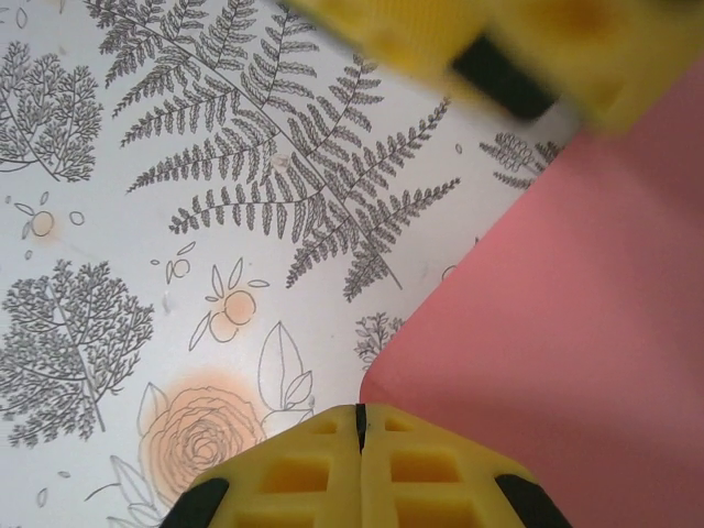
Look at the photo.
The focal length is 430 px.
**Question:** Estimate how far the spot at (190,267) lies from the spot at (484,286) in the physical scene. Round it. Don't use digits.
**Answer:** four inches

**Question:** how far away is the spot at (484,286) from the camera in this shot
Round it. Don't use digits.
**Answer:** five inches

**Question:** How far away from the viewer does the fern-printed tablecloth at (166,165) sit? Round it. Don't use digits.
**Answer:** six inches

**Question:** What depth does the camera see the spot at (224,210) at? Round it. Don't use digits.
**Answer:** six inches

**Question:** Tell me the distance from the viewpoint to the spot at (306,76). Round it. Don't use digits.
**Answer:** six inches

